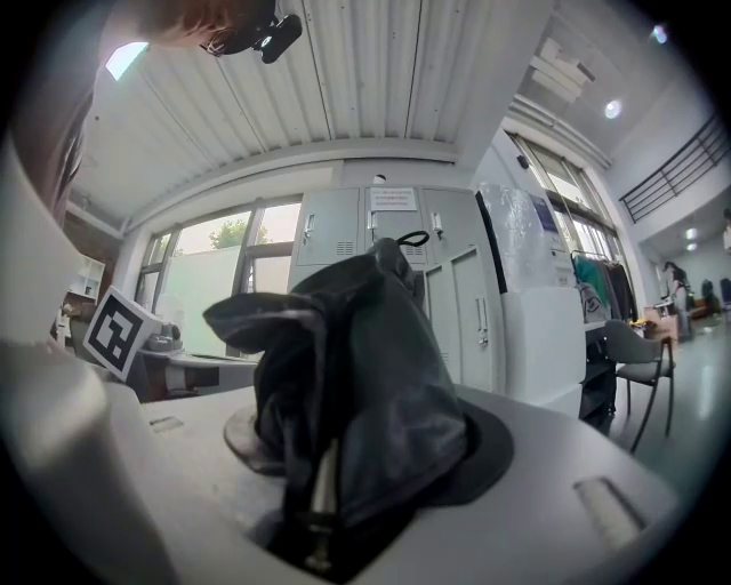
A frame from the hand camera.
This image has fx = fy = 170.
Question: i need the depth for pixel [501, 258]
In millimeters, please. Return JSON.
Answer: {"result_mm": 696}

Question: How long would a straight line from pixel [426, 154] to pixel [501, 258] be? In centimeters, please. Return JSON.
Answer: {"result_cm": 133.7}

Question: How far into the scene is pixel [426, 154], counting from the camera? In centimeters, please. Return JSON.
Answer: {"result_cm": 136.0}

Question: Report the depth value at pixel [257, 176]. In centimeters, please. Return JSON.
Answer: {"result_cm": 144.2}

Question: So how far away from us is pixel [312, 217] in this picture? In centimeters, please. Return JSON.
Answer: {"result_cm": 76.1}

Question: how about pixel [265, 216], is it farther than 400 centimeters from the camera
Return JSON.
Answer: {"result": false}

